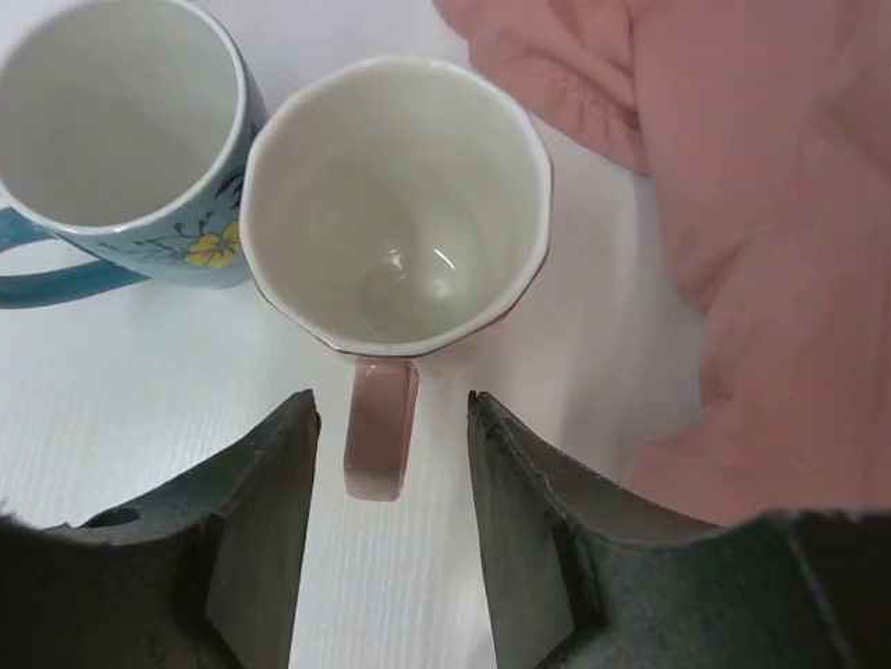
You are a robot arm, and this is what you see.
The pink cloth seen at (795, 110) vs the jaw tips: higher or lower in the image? higher
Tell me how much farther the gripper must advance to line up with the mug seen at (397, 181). 8.2 cm
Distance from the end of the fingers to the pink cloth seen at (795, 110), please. 15.6 cm
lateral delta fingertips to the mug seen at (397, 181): right: 0.2 cm
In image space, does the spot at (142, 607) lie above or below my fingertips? below
